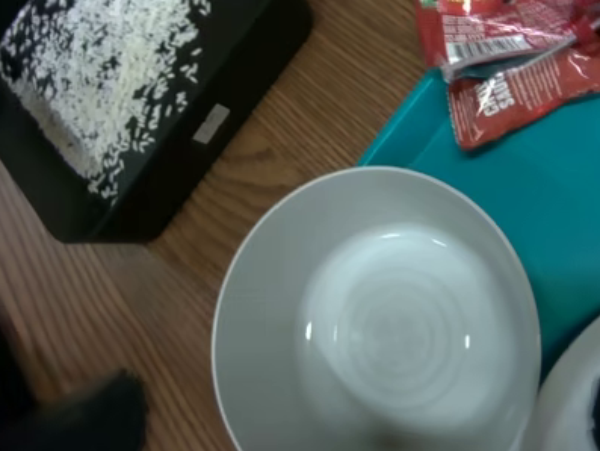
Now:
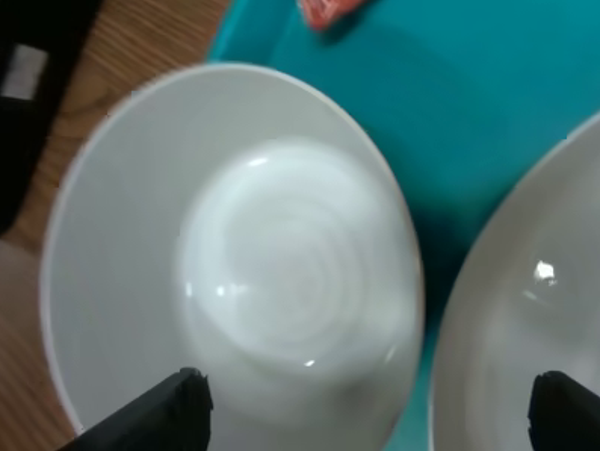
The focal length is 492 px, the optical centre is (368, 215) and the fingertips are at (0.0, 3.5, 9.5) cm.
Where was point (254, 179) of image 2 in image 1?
[384, 249]
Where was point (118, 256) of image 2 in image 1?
[269, 289]
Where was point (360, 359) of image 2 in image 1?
[441, 420]
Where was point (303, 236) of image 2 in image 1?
[417, 303]
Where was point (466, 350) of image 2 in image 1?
[542, 433]
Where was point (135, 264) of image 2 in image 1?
[277, 297]
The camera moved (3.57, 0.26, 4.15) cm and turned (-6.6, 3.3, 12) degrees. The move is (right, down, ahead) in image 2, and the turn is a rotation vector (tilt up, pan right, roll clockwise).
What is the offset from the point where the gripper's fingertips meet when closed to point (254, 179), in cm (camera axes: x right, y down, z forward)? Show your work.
In image 1: (384, 249)
Lens distortion: small
Corrected for the turn = (384, 249) rotated by (6.6, -3.3, -12) degrees = (357, 192)
Shift in x = 357 - 254 = 103 px
Pixels from centre = 357 - 368 = -11 px
Depth = (focal length * move right - pixels from centre * move ahead) / shift = (492 * 3.57 - (-11) * 4.15) / 103 = (1756.44 - (-45.65)) / 103 = 1802.09 / 103 = 17.5 cm
Right of the camera = (x - centre x) * depth / focal length = (254 - 368) * 17.5 / 492 = -4.1 cm
Down from the camera = (y - centre y) * depth / focal length = (179 - 215) * 17.5 / 492 = -1.3 cm
Offset = (right, down, depth) - fingertips = (-4.1, -1.3, 17.5) - (0.0, 3.5, 9.5) = (-4.1, -4.8, 8.0) cm
Between the fingers? no
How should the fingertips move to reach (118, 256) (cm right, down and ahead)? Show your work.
In image 1: (269, 289)
Lens distortion: small
Corrected for the turn = (269, 289) rotated by (6.6, -3.3, -12) degrees = (253, 255)
Shift in x = 253 - 118 = 135 px
Pixels from centre = 253 - 368 = -115 px
Depth = (focal length * move right - pixels from centre * move ahead) / shift = (492 * 3.57 - (-115) * 4.15) / 135 = (1756.44 - (-477.25)) / 135 = 2233.69 / 135 = 16.5 cm
Right of the camera = (x - centre x) * depth / focal length = (118 - 368) * 16.5 / 492 = -8.4 cm
Down from the camera = (y - centre y) * depth / focal length = (256 - 215) * 16.5 / 492 = 1.4 cm
Offset = (right, down, depth) - fingertips = (-8.4, 1.4, 16.5) - (0.0, 3.5, 9.5) = (-8.4, -2.1, 7.0) cm
Between the fingers? no
